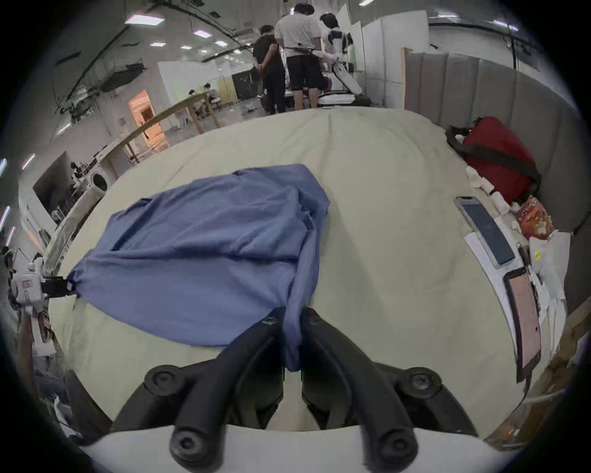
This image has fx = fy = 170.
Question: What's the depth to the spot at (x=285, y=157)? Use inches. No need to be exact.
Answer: Along the camera's viewing axis, the spot at (x=285, y=157) is 14 in out.

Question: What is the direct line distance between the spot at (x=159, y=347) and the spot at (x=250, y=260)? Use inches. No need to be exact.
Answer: Going straight from the spot at (x=159, y=347) to the spot at (x=250, y=260) covers 6 in.

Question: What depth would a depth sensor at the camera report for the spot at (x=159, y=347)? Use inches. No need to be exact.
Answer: The depth of the spot at (x=159, y=347) is 5 in.

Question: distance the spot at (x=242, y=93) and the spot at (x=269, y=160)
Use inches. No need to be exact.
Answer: The direct distance between the spot at (x=242, y=93) and the spot at (x=269, y=160) works out to 300 in.

